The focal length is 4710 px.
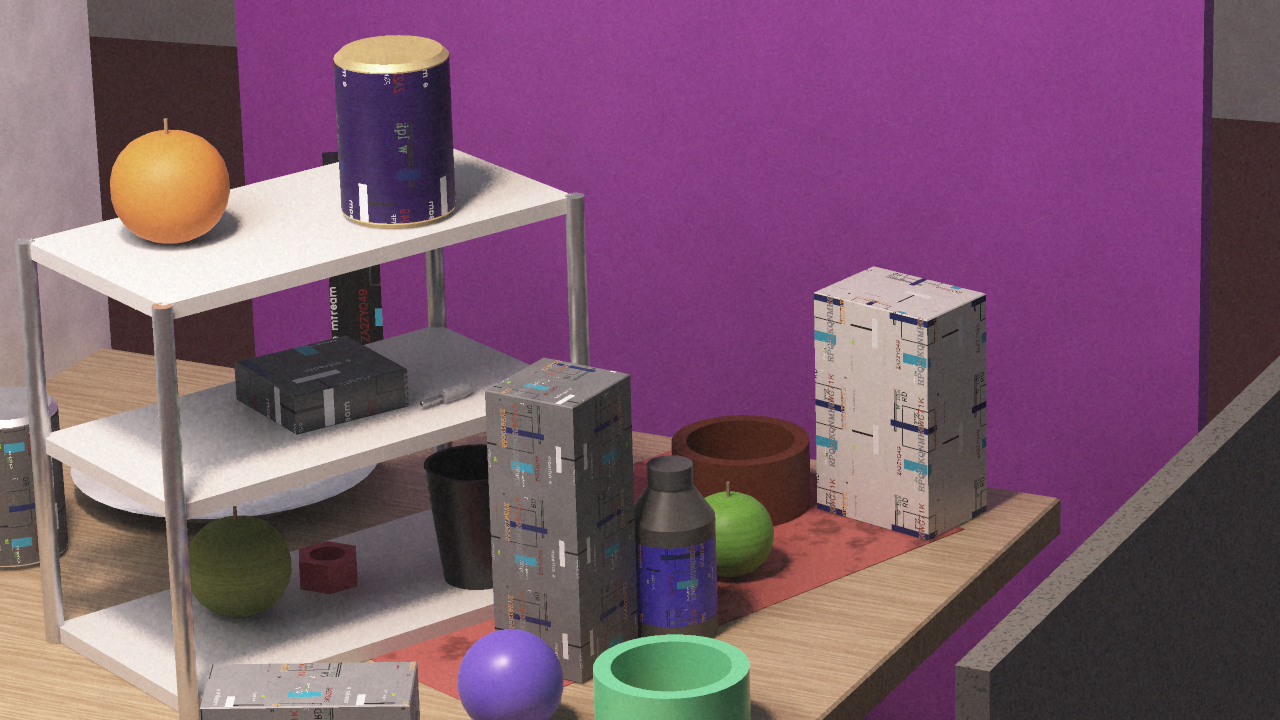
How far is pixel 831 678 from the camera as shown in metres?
3.029

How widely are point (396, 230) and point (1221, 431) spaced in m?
0.560

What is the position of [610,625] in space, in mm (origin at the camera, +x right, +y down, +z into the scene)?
(-19, 172, 3048)

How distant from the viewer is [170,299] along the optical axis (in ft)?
9.550

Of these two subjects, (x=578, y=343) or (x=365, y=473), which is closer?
(x=578, y=343)

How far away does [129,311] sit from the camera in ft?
19.685

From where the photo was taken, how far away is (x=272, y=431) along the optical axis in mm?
3066

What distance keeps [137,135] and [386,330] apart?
2926 mm

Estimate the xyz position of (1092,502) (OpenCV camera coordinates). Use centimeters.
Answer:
(34.4, 10.8, 358.5)

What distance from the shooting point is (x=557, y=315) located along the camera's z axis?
3.751 m

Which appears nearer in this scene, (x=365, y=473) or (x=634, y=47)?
(x=365, y=473)

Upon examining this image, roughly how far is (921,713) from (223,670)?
0.954 meters

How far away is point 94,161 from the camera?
3602 mm

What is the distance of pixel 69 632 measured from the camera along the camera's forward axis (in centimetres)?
310.4

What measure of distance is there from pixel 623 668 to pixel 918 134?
0.725 metres

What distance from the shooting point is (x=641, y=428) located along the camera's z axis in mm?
3749
